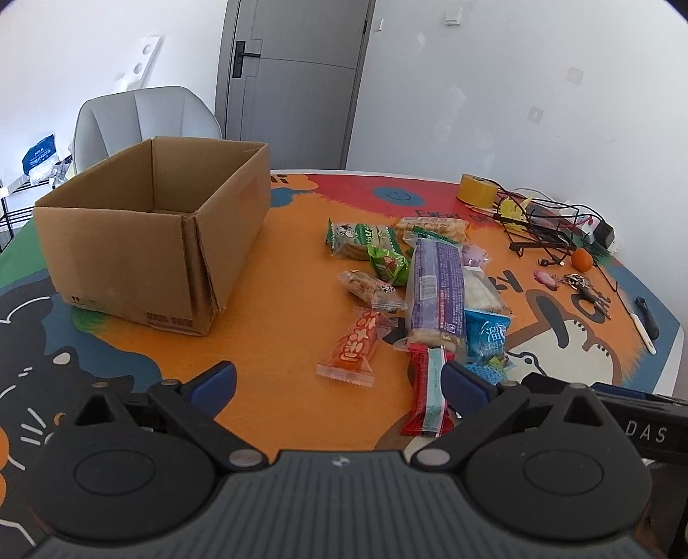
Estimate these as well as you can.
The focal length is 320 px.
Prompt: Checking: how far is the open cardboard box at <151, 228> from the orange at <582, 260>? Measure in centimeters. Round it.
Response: Roughly 59cm.

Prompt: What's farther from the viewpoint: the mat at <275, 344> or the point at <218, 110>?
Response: The point at <218, 110> is deeper.

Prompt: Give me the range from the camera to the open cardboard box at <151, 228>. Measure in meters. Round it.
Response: 0.16m.

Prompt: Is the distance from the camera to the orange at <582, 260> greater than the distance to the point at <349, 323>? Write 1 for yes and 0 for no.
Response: 1

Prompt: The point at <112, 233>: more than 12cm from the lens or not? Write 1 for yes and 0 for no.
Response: 1

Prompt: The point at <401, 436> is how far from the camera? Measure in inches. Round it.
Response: I'd say 7in.

